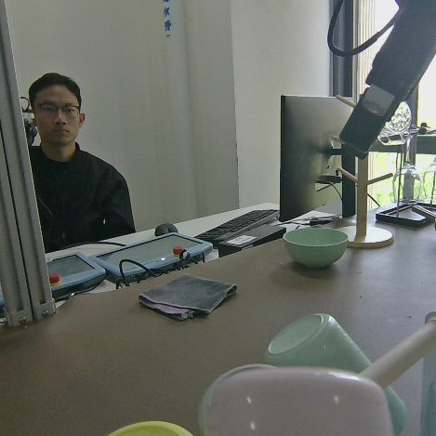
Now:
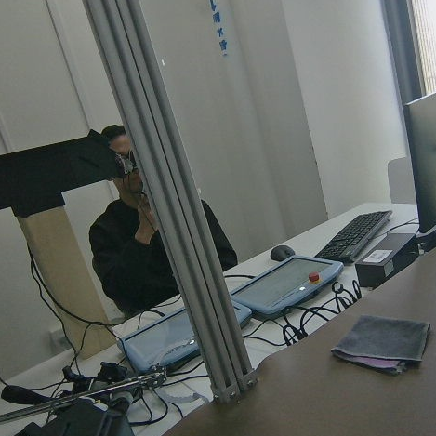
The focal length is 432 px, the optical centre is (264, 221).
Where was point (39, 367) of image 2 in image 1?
out of view
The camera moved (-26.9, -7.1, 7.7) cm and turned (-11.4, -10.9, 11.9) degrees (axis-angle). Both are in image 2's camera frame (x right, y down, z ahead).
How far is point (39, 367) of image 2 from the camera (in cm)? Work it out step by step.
Match in image 1: out of view, so can't triangulate
Depth by eye ~ 98.0 cm
